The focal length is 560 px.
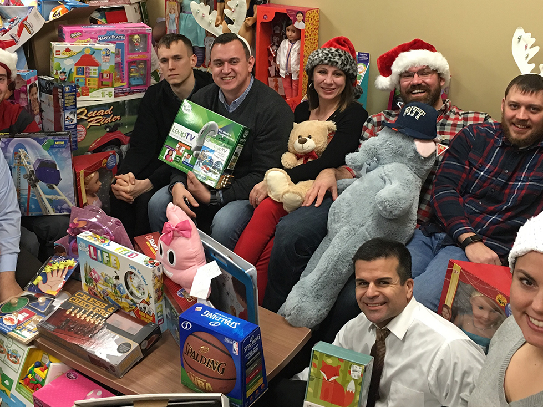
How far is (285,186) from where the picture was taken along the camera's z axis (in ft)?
8.60

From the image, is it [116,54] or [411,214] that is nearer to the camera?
[411,214]

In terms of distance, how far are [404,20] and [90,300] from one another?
2289 mm

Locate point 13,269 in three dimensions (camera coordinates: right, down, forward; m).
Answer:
(-1.16, 0.29, 2.45)

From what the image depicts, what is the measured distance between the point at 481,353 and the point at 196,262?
916mm

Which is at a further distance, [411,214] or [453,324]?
[411,214]

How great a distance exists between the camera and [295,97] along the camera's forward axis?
3.59m

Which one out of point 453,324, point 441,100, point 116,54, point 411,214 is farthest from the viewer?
point 116,54

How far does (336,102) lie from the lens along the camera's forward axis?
2880 millimetres

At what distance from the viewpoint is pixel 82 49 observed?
332 cm

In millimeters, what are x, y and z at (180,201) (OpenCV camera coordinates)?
(-476, -13, 2893)

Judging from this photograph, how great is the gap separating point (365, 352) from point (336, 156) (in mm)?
1147

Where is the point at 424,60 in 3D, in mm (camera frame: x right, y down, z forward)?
(750, -701, 2768)

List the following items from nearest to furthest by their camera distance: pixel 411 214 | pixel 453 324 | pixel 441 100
1. pixel 453 324
2. pixel 411 214
3. pixel 441 100

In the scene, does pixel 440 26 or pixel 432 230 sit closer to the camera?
pixel 432 230

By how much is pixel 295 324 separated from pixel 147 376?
572 mm

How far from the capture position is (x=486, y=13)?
2886mm

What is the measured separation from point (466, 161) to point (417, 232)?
0.38m

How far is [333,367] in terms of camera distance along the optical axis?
5.08ft

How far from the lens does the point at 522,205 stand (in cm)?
234

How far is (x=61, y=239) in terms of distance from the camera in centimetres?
243

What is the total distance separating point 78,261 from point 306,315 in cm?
97

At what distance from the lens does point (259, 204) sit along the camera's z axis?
8.83 ft
